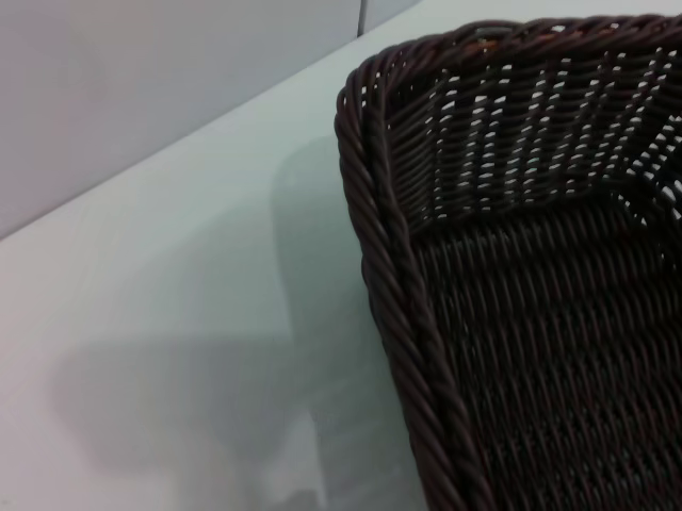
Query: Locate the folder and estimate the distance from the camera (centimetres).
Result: I can't tell, because I don't see any folder.
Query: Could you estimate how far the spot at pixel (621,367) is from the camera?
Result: 35.0 centimetres.
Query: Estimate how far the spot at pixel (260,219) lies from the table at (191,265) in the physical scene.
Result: 4.8 centimetres.
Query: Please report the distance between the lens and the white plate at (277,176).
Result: I don't see any white plate in this image.
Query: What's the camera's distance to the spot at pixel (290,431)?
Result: 32.4 centimetres.
